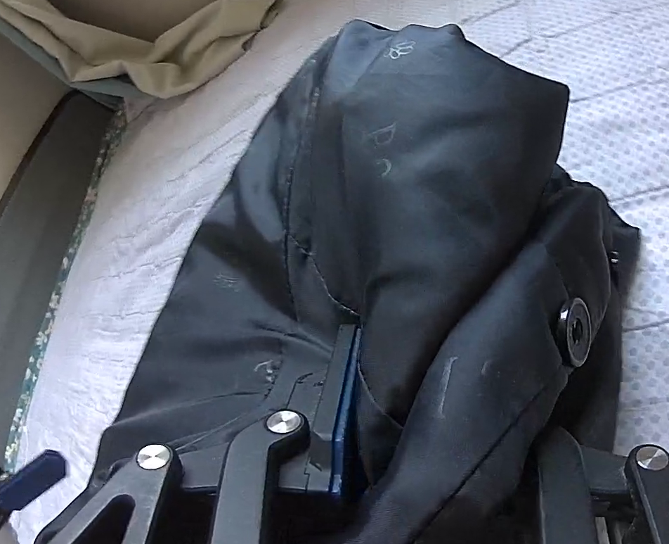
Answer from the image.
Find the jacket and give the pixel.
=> (405, 188)
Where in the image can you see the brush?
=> Brush not visible
